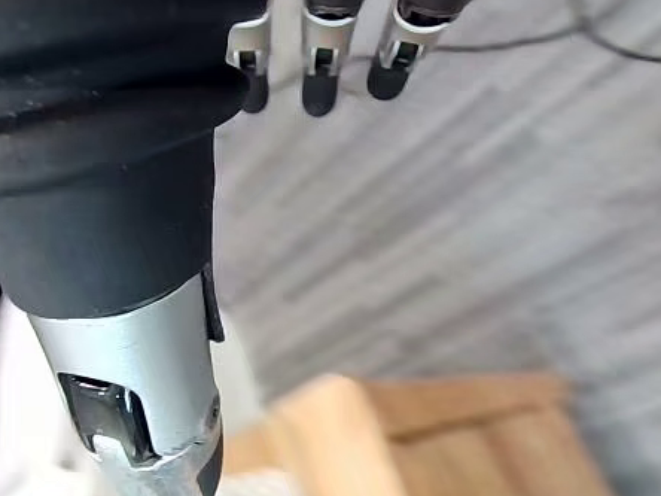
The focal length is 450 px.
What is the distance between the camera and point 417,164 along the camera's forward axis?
752mm

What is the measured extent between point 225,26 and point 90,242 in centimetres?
3.5

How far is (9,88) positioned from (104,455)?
0.076m

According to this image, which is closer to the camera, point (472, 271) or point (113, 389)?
point (113, 389)

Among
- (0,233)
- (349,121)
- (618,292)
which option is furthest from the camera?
(349,121)

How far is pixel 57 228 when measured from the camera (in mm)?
57

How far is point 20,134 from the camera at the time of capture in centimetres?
4.7

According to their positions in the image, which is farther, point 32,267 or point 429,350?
point 429,350

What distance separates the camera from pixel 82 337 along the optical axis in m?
0.070

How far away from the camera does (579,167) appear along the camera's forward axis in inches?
24.27

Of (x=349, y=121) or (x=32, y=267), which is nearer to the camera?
(x=32, y=267)

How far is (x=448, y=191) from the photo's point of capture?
713mm

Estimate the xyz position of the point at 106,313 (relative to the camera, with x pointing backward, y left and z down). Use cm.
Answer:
(-6.8, 3.6, 1.0)

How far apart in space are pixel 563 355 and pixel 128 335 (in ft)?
2.035

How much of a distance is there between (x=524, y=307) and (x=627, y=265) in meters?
0.122

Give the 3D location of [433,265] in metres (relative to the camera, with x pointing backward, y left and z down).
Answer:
(-0.709, -0.154, 0.025)

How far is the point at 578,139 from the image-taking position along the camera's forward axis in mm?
622

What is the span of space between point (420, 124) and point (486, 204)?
0.592ft

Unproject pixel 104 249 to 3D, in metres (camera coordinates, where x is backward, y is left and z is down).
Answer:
(-0.061, 0.032, 0.000)

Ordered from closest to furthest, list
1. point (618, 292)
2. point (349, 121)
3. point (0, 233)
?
point (0, 233)
point (618, 292)
point (349, 121)

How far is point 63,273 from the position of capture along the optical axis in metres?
0.061

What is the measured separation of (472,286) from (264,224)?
1.489 ft

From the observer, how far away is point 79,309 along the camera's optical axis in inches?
2.60
